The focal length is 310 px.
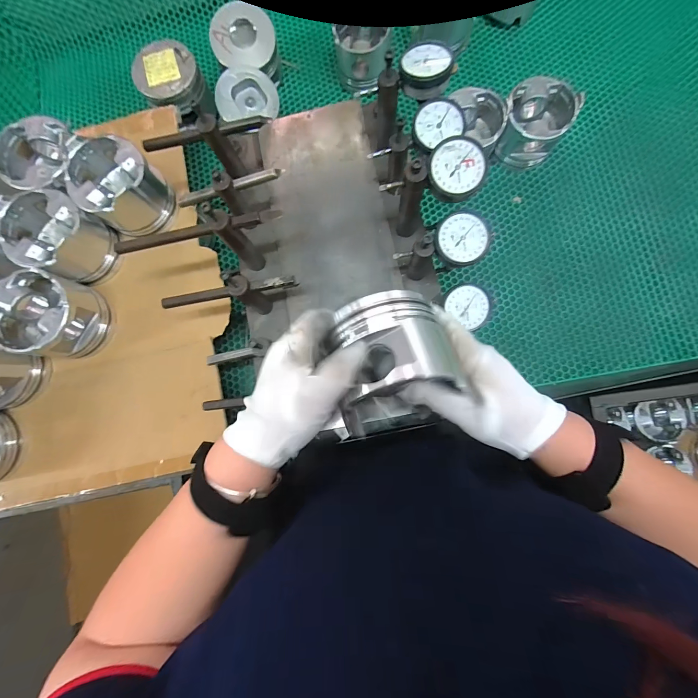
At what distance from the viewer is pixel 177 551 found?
9.12 inches

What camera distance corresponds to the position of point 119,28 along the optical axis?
25.26 inches

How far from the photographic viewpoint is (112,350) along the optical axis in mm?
440

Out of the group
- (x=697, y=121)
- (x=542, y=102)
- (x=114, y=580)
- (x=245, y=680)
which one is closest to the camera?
(x=245, y=680)

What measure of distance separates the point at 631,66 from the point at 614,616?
0.873 meters

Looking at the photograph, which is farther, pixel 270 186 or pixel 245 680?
pixel 270 186

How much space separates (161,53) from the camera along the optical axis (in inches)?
19.84

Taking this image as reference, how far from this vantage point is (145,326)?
44.0 cm

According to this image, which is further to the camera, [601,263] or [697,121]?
[697,121]

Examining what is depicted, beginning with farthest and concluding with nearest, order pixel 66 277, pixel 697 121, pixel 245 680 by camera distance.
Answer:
pixel 697 121 → pixel 66 277 → pixel 245 680

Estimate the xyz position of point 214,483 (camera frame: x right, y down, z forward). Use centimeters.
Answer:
(-10.3, 10.3, 24.2)

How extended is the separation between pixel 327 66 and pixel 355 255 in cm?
46.1

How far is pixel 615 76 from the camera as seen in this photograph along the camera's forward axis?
58.3 cm

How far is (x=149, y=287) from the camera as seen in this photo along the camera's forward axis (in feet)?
1.465

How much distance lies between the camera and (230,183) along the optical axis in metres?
0.352

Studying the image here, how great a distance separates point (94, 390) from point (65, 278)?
15.5 cm

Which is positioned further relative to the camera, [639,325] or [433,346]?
[639,325]

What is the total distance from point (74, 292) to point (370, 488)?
431 mm

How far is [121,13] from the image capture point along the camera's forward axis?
2.053ft

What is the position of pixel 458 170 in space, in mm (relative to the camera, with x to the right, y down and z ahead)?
(104, -170, 298)

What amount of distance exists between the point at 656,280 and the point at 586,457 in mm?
475

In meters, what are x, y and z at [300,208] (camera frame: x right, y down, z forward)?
(-0.066, -0.189, 0.424)

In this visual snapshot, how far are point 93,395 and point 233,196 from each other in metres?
0.341
